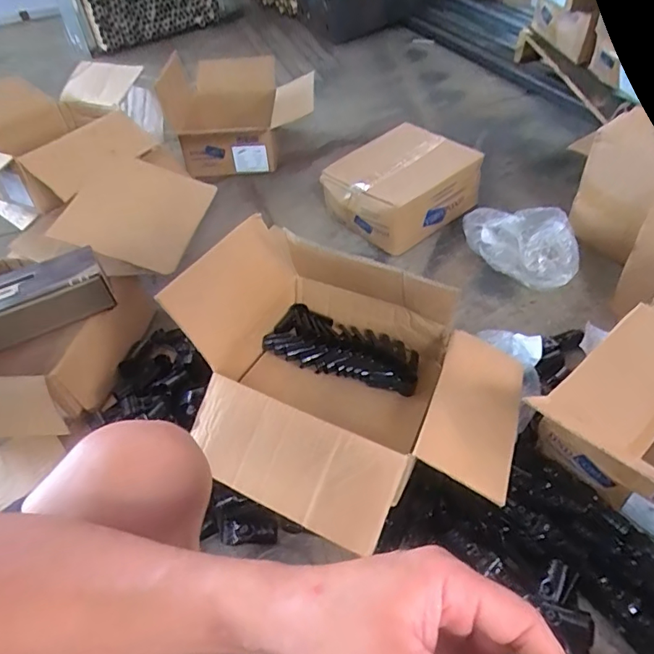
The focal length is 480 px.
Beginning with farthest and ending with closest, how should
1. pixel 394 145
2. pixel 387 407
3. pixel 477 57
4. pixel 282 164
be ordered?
pixel 477 57 → pixel 282 164 → pixel 394 145 → pixel 387 407

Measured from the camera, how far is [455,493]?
0.722m

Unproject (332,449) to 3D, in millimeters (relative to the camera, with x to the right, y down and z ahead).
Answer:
(8, 164, 644)

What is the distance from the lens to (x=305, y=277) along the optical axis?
88.9 centimetres

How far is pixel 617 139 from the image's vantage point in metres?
1.049

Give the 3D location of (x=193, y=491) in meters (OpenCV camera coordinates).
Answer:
(-0.103, 0.127, 0.372)

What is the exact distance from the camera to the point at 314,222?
1419mm

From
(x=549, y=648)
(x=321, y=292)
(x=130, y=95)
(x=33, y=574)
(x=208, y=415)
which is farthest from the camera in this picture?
(x=130, y=95)

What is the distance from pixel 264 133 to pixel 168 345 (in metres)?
0.797

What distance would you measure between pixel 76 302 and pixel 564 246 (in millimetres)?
997

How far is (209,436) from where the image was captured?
68.5cm

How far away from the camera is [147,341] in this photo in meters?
1.003

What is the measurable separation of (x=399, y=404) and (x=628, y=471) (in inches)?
13.04

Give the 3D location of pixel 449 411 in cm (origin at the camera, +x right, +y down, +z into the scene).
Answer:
(17.6, 12.1, 69.4)

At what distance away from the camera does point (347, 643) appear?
21.5 cm

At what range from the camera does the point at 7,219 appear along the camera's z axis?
57.85 inches

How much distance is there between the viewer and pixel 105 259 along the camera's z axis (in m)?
1.001

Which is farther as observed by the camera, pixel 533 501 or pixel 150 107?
pixel 150 107

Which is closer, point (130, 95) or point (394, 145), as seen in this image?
point (394, 145)

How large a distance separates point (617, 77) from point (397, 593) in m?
1.821

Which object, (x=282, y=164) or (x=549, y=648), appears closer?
(x=549, y=648)

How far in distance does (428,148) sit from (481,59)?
1.209 m

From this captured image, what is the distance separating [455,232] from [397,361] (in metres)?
0.546
